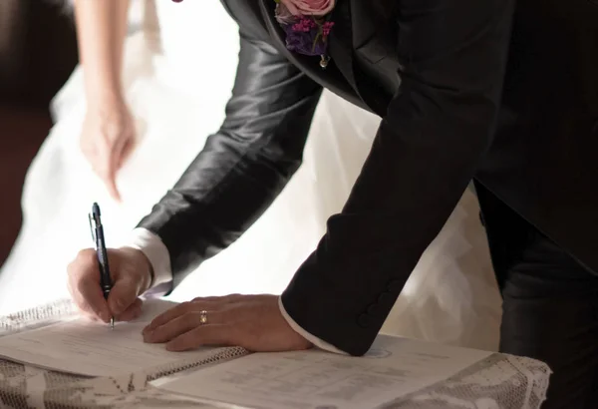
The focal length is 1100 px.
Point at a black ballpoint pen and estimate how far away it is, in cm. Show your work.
Position in the image: (101, 253)
Endpoints: (94, 204), (113, 328)
Apparent size = sqrt((113 - 94)^2 + (328 - 204)^2) = 125 px
Physical size: about 13.7 cm
Depth = focal length * physical size / apparent size = 1100 * 13.7 / 125 = 120.6 cm
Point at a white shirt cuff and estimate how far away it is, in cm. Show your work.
Position in the image: (154, 259)
Endpoints: (141, 227), (166, 292)
Apparent size = sqrt((166 - 141)^2 + (292 - 227)^2) = 70 px
Physical size: about 8.2 cm
Depth = focal length * physical size / apparent size = 1100 * 8.2 / 70 = 128.9 cm
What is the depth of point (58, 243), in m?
1.43
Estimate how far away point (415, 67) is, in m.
1.07
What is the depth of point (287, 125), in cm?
142.1
